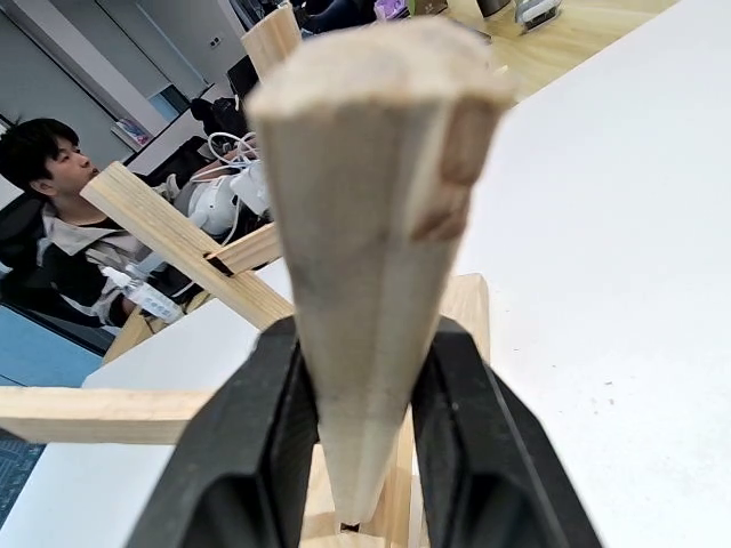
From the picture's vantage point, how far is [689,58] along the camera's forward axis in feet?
0.98

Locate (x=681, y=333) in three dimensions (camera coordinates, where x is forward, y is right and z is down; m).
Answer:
(0.187, 0.171, 0.021)

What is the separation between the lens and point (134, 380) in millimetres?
574

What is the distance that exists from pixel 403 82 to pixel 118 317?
1328 millimetres

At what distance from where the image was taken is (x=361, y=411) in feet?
0.25

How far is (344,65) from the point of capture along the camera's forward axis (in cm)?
4.4

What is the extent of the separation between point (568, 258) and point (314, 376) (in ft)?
0.81

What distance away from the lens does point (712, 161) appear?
233mm

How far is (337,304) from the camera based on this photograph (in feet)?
0.20

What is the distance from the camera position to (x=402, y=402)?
0.08m

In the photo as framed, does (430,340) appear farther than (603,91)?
No

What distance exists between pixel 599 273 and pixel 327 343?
9.32 inches

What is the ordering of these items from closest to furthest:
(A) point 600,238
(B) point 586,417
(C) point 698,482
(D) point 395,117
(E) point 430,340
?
(D) point 395,117, (E) point 430,340, (C) point 698,482, (B) point 586,417, (A) point 600,238

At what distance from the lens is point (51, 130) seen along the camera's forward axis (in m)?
1.02

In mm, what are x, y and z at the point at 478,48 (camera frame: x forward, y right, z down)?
(46, 15, -33)

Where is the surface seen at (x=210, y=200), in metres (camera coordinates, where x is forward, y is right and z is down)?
(0.671, -0.300, -0.182)

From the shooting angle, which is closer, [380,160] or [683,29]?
[380,160]

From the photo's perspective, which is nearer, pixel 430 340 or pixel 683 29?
pixel 430 340

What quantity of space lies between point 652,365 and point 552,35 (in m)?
0.52

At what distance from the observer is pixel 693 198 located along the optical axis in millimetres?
227

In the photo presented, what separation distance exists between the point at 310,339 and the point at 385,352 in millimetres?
14

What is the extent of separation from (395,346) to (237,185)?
676mm

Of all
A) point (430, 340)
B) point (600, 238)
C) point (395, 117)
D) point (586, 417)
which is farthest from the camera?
point (600, 238)
